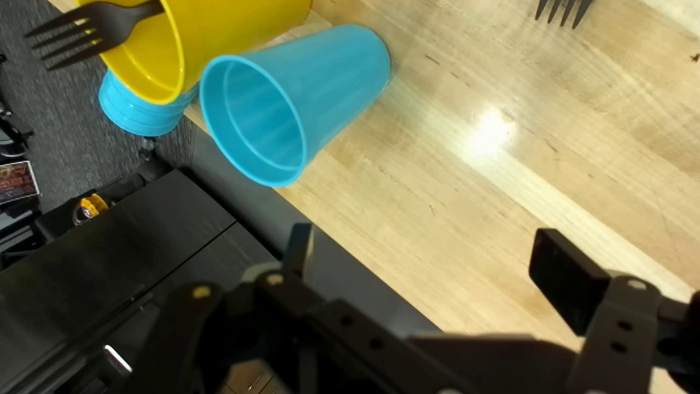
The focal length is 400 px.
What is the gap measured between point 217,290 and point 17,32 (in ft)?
12.063

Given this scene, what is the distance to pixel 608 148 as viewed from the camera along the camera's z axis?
235 mm

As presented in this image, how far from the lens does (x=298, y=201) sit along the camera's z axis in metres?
0.428

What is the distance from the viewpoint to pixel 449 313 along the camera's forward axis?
392 millimetres

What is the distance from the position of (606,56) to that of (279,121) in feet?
0.632

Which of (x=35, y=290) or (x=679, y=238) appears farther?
(x=35, y=290)

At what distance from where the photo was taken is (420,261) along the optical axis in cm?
37.4

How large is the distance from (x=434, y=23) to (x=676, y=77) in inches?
5.15

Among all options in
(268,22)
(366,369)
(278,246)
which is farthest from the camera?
(278,246)

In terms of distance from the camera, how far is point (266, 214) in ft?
7.593

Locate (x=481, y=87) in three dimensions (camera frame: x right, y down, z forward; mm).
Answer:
(84, -70, 257)

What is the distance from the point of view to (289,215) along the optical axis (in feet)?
7.228

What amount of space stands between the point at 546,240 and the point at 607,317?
0.059 metres

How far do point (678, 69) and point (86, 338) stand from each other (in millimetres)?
2049

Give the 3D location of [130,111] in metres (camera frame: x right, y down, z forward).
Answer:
(-0.200, -0.078, 0.367)

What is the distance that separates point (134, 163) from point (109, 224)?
3.195ft

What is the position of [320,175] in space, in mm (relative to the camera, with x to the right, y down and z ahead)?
(-29, -20, 387)

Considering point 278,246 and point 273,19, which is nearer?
point 273,19

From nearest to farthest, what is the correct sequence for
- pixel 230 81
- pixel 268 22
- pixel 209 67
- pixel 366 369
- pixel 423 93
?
pixel 366 369 → pixel 209 67 → pixel 230 81 → pixel 268 22 → pixel 423 93

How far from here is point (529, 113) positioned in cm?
24.9

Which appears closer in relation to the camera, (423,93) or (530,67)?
(530,67)

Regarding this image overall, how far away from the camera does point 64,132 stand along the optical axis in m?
3.223

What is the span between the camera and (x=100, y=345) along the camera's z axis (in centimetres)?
168.7
